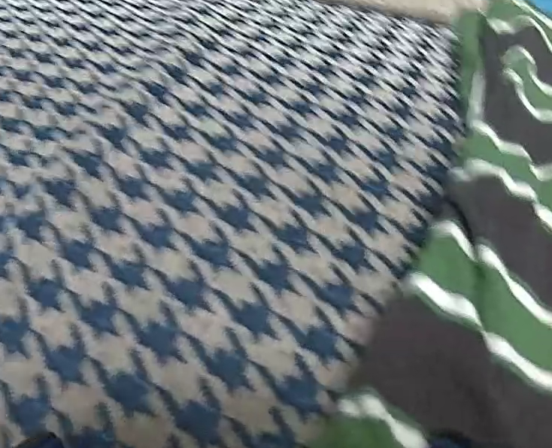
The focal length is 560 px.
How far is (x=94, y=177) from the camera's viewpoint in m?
0.238

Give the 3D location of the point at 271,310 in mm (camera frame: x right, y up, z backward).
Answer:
(-1, -30, -195)

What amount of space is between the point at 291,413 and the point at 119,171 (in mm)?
139

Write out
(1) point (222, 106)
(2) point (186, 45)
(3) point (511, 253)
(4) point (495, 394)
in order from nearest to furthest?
(4) point (495, 394) < (3) point (511, 253) < (1) point (222, 106) < (2) point (186, 45)

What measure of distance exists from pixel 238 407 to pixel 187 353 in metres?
0.026

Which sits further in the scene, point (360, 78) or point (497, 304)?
point (360, 78)

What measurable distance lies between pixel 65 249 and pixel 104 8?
251 mm

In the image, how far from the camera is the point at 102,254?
0.688ft

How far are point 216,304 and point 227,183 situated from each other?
0.068m

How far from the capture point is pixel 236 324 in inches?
7.43

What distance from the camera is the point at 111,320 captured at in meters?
0.186

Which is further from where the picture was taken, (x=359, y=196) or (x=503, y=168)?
(x=359, y=196)

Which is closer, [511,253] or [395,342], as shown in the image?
[395,342]

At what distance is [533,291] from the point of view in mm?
187

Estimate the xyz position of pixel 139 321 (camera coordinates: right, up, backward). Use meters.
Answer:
(-0.047, -0.033, -0.186)

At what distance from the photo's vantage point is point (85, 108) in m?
0.288

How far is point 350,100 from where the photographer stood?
0.976ft

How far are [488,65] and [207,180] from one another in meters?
0.164

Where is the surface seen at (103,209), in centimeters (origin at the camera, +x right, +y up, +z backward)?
(-7.2, 0.7, -22.8)

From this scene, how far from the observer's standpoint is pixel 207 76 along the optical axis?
0.310 metres

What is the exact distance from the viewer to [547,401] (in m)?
0.159

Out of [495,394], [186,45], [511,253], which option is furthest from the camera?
[186,45]

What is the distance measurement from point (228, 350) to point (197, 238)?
0.054m
